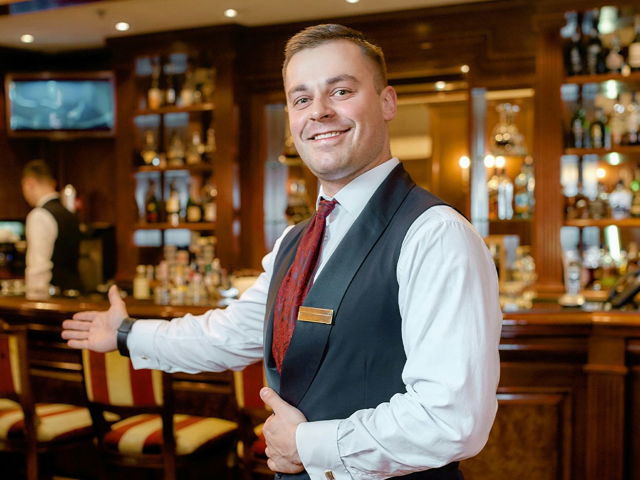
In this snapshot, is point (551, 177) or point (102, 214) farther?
point (102, 214)

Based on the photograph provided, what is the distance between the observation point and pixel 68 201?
20.0 feet

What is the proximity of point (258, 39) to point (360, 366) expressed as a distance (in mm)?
4486

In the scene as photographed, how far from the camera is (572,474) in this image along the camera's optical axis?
2.40 m

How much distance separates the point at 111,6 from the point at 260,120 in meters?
1.36

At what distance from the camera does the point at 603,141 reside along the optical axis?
4.47m

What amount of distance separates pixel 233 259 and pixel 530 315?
310cm

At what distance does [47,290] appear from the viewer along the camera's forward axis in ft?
11.6

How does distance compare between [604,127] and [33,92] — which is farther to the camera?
[33,92]

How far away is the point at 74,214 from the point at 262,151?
155 cm

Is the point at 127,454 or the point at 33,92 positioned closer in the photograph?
the point at 127,454

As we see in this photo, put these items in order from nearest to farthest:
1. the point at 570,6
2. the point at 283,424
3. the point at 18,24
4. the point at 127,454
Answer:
the point at 283,424, the point at 127,454, the point at 570,6, the point at 18,24

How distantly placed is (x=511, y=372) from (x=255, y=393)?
0.95 meters

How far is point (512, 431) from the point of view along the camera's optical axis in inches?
95.0

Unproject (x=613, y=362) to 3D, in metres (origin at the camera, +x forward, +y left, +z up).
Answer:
(2.39, -1.03, -0.43)

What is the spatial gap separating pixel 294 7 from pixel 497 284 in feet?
13.2

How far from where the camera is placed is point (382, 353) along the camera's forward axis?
3.74 feet

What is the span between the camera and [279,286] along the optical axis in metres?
1.36

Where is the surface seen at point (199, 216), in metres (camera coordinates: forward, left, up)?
(5.51, 0.98, 0.19)

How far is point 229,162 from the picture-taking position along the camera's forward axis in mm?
5184

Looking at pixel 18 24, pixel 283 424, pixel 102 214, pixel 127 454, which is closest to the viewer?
pixel 283 424

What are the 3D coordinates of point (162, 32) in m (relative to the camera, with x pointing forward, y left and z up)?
(5.30, 1.24, 1.63)

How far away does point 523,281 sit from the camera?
3.29 metres
